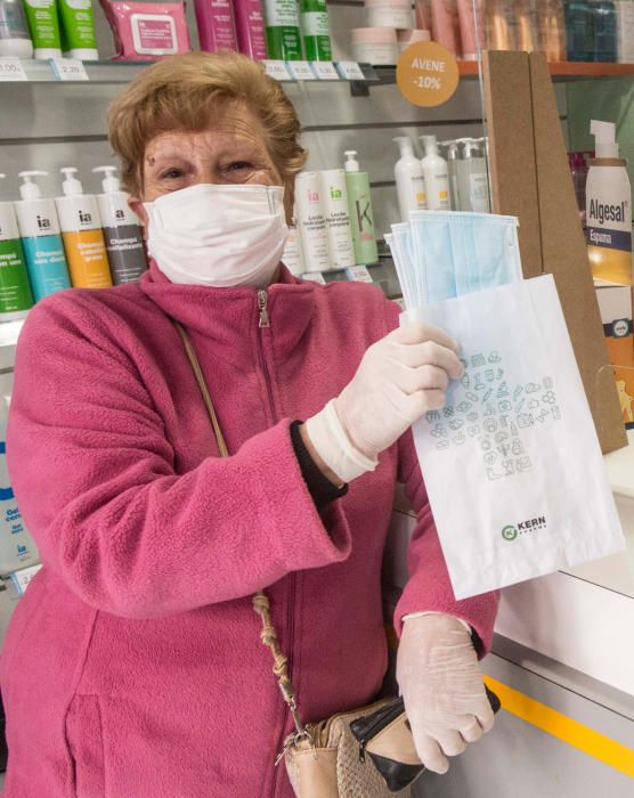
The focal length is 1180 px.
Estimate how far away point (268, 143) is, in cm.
138.5
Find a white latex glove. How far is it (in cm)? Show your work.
Position in the image: (441, 687)
Edges: (431, 615), (446, 771)
Span in pixels = √((446 - 431)² + (771 - 615)²) = 157 px
Physical span ≈ 15.7 cm
Depth = focal length · physical span / span in pixels = 1180 · 15.7 / 157 = 118.0 cm
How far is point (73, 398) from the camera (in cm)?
116.9
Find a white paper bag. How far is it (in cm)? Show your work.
Position in the image: (513, 444)
Edges: (502, 286), (525, 578)
Span in pixels = √((525 - 502)² + (578 - 286)²) = 293 px
Physical span ≈ 26.6 cm
Depth = focal length · physical span / span in pixels = 1180 · 26.6 / 293 = 107.1 cm
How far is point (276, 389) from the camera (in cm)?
130.1
